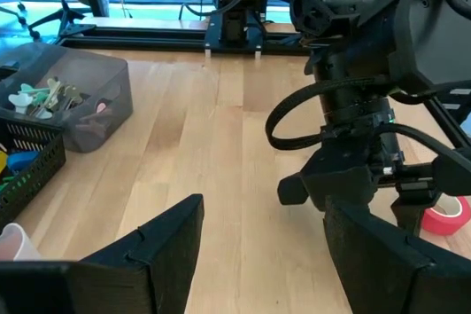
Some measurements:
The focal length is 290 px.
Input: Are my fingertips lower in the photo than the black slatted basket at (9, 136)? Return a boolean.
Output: True.
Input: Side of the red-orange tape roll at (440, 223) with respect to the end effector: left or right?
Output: Right.
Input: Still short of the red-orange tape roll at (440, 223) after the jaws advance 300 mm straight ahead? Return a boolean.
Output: False
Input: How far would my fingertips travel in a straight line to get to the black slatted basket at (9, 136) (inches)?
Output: ~16.9 in.
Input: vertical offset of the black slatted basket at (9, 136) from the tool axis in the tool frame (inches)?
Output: 2.0 in down.
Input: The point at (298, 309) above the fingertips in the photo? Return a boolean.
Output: False.
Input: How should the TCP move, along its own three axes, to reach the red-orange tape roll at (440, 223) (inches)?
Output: 8.8 in right, then 5.0 in down, then 7.2 in forward.
